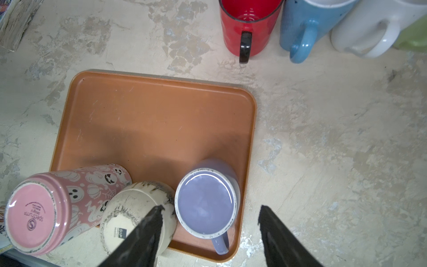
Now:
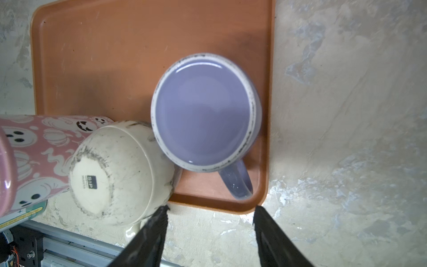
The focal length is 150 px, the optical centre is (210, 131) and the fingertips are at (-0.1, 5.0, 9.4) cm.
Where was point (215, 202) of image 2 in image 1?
[199, 250]
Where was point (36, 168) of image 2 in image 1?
[80, 217]
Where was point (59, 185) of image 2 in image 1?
[86, 229]
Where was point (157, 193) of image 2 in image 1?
[163, 243]
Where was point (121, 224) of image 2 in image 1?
out of view
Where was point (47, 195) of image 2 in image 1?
[75, 236]
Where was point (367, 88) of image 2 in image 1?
[303, 185]
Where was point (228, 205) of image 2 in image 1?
[209, 254]
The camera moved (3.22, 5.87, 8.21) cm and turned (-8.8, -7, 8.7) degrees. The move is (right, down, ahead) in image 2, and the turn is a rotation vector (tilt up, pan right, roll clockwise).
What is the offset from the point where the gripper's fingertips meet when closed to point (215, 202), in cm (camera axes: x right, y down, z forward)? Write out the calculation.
Match in image 1: (199, 250)
Lens distortion: small
Corrected for the turn = (199, 250) rotated by (8.8, 7, -8.7) degrees = (232, 216)
Disparity in x = 232 − 215 = 17 px
Pixels from centre = 232 − 210 = 22 px
Depth = (focal length × move right − pixels from centre × move ahead) / disparity = (150 × 3.22 − 22 × 8.21) / 17 = (483 − 180.62) / 17 = 302.38 / 17 = 17.8 cm
Right of the camera ≈ 0.5 cm
Down from the camera ≈ 7.9 cm
Offset = (right, down, depth) − fingertips = (0.5, 7.9, 17.8) − (-0.1, 5.0, 9.4) = (0.6, 2.9, 8.4) cm
If I closed now, would that point be between the fingertips? no
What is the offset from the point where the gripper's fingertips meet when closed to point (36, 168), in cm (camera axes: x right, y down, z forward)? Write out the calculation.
Match in image 1: (80, 217)
Lens distortion: small
Corrected for the turn = (80, 217) rotated by (8.8, 7, -8.7) degrees = (127, 197)
Disparity in x = 127 − 36 = 91 px
Pixels from centre = 127 − 210 = -83 px
Depth = (focal length × move right − pixels from centre × move ahead) / disparity = (150 × 3.22 − (-83) × 8.21) / 91 = (483 − (-681.43)) / 91 = 1164.43 / 91 = 12.8 cm
Right of the camera ≈ -15.0 cm
Down from the camera ≈ 2.9 cm
Offset = (right, down, depth) − fingertips = (-15.0, 2.9, 12.8) − (-0.1, 5.0, 9.4) = (-14.9, -2.1, 3.4) cm
If I closed now, would that point be between the fingertips? no
